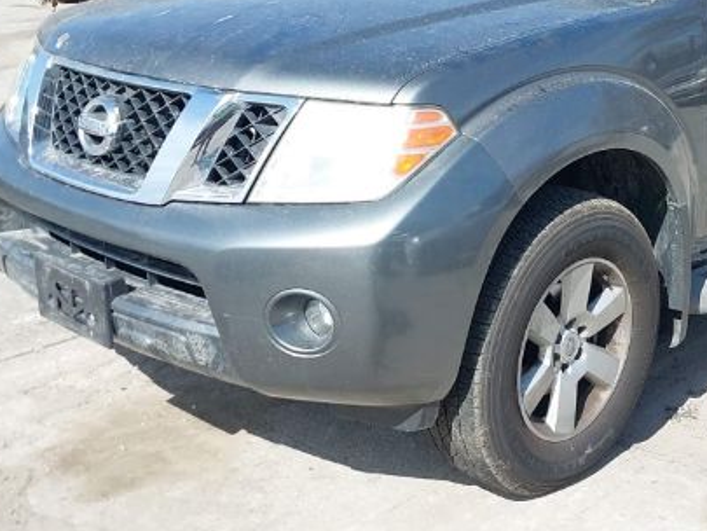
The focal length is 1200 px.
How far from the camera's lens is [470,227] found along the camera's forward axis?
2971mm

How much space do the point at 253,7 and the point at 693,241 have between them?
1.56 metres

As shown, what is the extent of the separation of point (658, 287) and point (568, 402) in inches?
19.4

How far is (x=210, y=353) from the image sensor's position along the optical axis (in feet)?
10.4

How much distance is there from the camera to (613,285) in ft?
11.6

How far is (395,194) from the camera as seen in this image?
2935mm

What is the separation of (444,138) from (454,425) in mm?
809

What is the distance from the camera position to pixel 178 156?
3.17 m

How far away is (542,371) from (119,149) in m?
1.33

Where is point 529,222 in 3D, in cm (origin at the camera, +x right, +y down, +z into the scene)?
(47, -11, 321)

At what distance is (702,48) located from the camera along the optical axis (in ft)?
12.0

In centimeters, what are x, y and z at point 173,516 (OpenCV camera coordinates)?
(-50, 70, 354)

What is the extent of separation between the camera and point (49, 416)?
4.13m

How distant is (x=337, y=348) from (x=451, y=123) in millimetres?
624

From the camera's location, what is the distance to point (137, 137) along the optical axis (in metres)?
3.34

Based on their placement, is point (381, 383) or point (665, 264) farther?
point (665, 264)

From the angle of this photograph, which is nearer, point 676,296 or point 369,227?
point 369,227

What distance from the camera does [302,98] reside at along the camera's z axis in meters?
3.04

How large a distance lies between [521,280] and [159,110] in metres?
1.07

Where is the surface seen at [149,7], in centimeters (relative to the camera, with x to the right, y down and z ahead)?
(-63, -80, 376)

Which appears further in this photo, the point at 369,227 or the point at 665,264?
the point at 665,264
